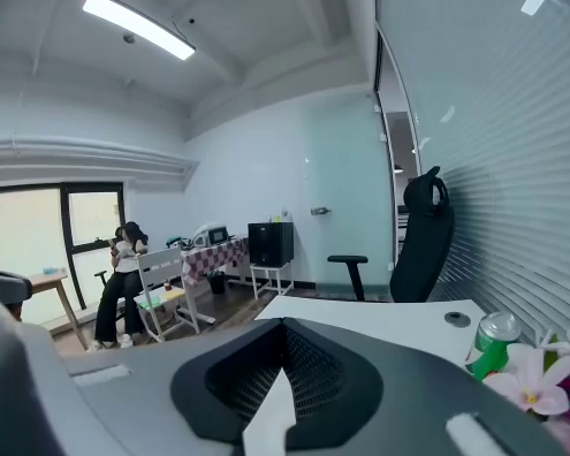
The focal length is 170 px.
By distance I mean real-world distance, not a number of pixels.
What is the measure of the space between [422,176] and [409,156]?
48.00 inches

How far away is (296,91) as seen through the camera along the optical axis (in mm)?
1987

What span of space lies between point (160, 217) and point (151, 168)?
82.9 centimetres

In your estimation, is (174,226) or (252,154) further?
(174,226)

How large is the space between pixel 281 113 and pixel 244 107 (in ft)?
2.291

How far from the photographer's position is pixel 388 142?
1608 mm

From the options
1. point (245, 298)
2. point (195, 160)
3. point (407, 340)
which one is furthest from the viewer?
point (195, 160)

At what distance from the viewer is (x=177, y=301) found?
1.874m

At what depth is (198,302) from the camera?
204.8 cm

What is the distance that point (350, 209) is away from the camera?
187.4 cm

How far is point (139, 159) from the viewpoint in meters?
1.943

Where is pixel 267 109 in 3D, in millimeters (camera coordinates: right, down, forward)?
(-243, -1653, 2150)

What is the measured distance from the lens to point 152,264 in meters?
1.115

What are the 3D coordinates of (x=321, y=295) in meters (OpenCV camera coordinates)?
(0.460, 0.841, 2.040)

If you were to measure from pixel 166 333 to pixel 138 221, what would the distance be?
6.073 ft

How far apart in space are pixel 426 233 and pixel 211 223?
68.54 inches

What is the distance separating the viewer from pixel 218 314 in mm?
1750

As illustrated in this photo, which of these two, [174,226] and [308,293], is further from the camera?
[174,226]

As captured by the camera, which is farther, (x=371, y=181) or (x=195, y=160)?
(x=195, y=160)

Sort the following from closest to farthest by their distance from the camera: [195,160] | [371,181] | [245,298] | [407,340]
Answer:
[407,340], [371,181], [245,298], [195,160]

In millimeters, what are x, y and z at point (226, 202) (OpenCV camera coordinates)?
(-906, -403, 2578)

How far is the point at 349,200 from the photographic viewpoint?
1.870 meters

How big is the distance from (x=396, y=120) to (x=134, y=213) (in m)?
3.686
